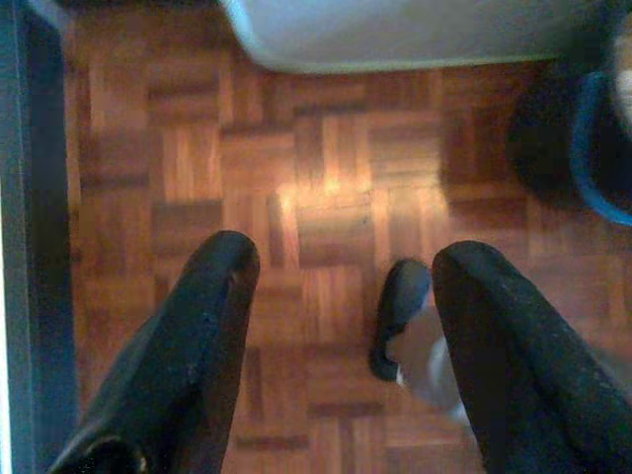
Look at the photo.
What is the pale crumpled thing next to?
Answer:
It is next to a small dark elongated object on the wooden floor.
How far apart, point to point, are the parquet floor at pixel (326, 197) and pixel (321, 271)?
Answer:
about 4.7 inches
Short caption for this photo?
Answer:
Dark gripper fingers above a parquet floor
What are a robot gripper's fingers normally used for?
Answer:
They are used for grasping and holding objects.
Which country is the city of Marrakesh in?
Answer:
Marrakesh is in Morocco.
